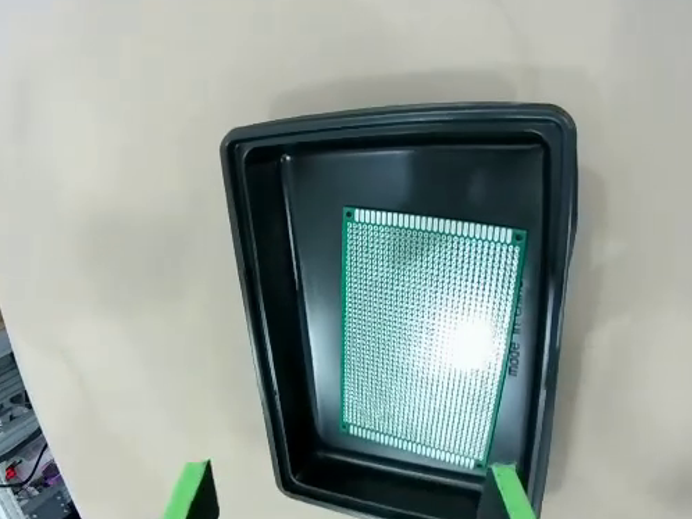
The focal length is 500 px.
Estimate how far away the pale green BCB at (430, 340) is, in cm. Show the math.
Actual size ≈ 7.8 cm
Edges: (344, 330), (508, 349)
Size in the image = √((508 − 344)² + (349 − 330)²) = 165 px
Depth = focal length × actual size ÷ size in the image = 500 × 7.8 ÷ 165 = 23.6 cm
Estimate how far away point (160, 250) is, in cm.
27.3
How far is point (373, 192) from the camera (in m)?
0.205
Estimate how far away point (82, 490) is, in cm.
45.4
